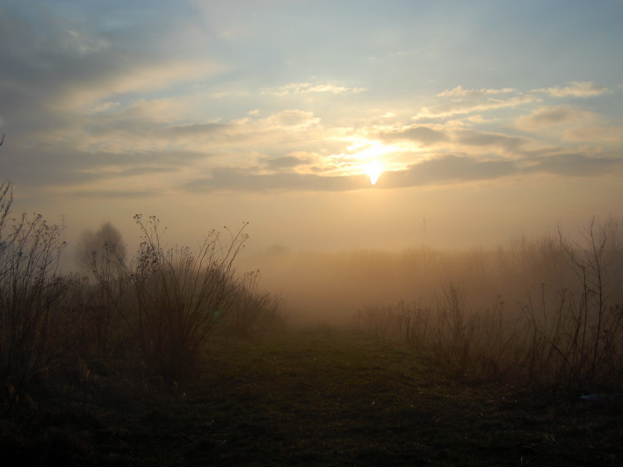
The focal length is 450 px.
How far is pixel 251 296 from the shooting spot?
14.7 meters

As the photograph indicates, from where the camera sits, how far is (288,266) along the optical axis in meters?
58.3

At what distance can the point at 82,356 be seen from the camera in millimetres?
7603

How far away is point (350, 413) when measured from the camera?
5.81 m

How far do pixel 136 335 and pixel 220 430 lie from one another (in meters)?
3.76

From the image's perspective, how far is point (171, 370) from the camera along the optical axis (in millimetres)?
7663

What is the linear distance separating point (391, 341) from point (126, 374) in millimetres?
7803

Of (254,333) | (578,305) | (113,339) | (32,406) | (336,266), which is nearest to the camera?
(32,406)

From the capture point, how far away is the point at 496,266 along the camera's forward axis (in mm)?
33062

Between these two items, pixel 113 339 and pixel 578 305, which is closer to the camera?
pixel 113 339

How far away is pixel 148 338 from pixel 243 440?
4.00 m

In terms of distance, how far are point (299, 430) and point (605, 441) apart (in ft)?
10.1

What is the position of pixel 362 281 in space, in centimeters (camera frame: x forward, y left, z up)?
(3998, -454, -430)

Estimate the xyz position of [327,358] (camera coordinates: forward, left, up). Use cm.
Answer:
(974, -34, -273)

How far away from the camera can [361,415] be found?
5.71m

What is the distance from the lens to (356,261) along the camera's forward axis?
145ft

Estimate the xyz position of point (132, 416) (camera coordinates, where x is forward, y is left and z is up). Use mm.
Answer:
(5449, 2212, -2263)

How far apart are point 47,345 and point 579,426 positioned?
7.45 metres

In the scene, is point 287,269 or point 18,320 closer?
point 18,320

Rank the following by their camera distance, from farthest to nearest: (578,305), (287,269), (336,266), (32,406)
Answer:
1. (287,269)
2. (336,266)
3. (578,305)
4. (32,406)

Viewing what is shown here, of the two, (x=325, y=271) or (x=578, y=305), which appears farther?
(x=325, y=271)

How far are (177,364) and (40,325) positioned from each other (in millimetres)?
2361

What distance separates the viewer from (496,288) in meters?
30.4
